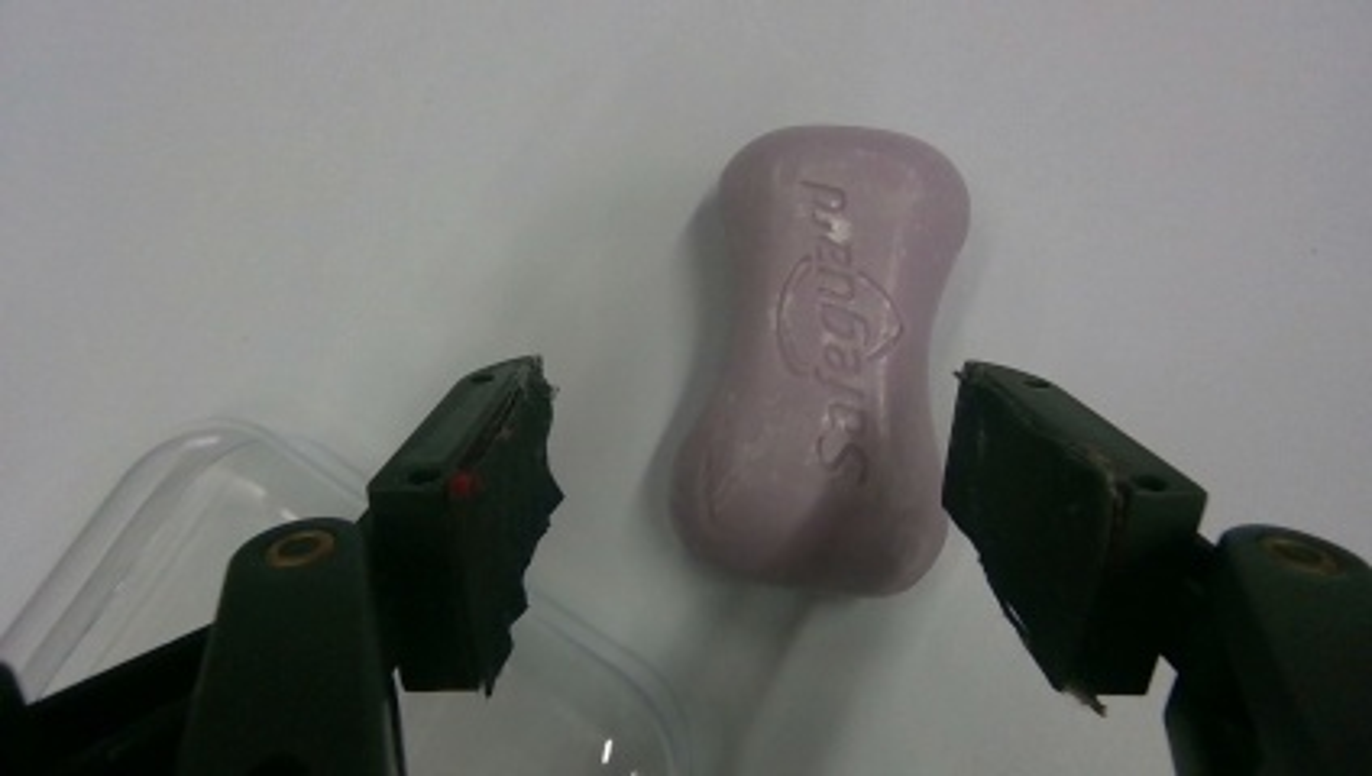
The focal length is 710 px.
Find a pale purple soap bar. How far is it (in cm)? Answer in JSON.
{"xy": [807, 509], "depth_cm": 12.1}
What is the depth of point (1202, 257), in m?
0.156
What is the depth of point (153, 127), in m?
0.193
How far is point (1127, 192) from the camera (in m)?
0.162
